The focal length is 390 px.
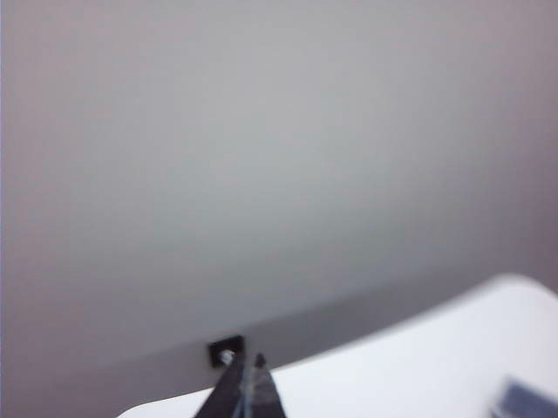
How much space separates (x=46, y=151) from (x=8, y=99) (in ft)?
0.294

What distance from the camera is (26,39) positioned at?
1.839ft

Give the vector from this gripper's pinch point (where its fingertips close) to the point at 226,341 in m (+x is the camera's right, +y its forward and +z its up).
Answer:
(-0.137, 0.870, -0.283)

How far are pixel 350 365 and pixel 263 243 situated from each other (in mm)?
367

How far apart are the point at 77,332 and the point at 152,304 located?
0.149 meters

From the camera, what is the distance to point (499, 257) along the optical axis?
1.179 meters

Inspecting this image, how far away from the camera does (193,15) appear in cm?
62.5

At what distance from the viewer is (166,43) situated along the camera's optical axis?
2.061 ft

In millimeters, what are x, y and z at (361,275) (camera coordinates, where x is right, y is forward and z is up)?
(192, 1016, -169)

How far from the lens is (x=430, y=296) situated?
114.9 cm

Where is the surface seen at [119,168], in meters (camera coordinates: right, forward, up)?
(-0.288, 0.686, 0.072)

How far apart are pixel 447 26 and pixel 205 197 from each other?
22.91 inches

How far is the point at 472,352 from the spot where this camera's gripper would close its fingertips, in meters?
0.580

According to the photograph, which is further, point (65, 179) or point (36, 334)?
point (36, 334)

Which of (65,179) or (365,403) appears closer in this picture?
(365,403)

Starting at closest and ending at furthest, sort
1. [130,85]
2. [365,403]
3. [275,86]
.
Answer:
1. [365,403]
2. [130,85]
3. [275,86]

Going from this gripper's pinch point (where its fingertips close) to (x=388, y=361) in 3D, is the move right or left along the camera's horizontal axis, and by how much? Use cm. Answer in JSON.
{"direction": "right", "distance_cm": 15.4}

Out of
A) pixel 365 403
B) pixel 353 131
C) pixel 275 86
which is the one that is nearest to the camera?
pixel 365 403

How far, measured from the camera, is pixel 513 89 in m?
0.905

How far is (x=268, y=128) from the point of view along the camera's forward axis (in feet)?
2.455

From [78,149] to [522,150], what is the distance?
995 mm

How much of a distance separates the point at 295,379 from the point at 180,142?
1.426ft

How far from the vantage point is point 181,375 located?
96.1 centimetres

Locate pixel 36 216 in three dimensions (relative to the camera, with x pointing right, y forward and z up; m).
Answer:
(-0.422, 0.672, -0.011)

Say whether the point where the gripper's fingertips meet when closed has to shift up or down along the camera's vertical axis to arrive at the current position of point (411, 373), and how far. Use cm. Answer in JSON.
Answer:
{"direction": "down", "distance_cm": 18.7}

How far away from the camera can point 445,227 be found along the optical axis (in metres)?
1.039
